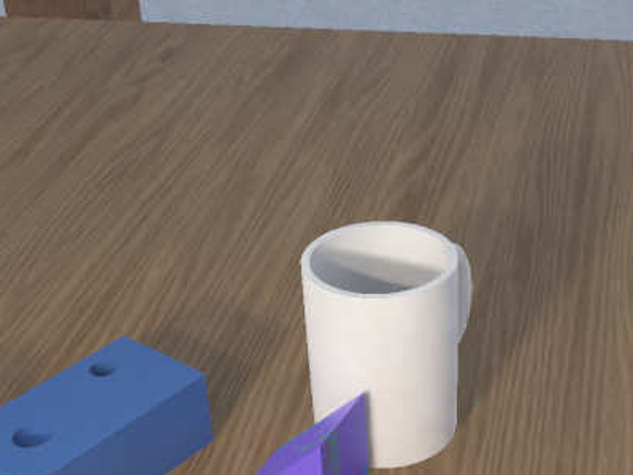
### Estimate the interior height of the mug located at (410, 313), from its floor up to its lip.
4.2 in

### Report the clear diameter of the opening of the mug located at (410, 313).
2.9 in

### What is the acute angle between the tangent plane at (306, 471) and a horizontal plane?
90°

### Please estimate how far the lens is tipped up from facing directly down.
62°

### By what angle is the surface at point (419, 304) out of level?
90°

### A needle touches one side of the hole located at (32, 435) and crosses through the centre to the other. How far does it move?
0.8 in

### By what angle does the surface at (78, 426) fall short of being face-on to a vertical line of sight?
0°

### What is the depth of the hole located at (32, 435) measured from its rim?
0.3 in

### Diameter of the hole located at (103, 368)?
0.6 in

